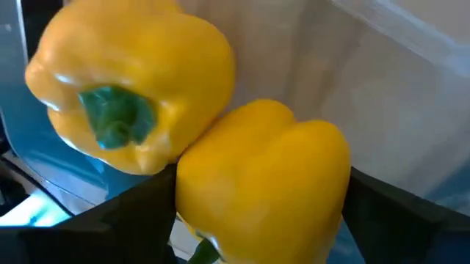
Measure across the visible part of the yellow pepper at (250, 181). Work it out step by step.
Actual size ≈ 6.6 cm
Edges: (176, 181), (348, 181)
Size in the image = 348 - 176 = 172 px
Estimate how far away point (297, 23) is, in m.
0.14
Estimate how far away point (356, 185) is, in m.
0.09
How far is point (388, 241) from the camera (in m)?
0.07
